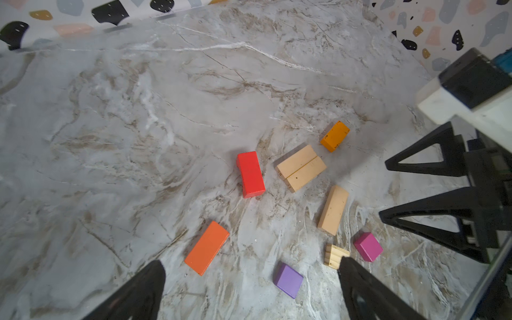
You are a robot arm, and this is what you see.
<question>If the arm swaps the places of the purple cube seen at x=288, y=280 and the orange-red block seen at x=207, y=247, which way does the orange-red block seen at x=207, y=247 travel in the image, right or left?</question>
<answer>Right.</answer>
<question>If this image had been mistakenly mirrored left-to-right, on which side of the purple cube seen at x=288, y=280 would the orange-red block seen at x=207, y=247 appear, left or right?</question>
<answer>Right.</answer>
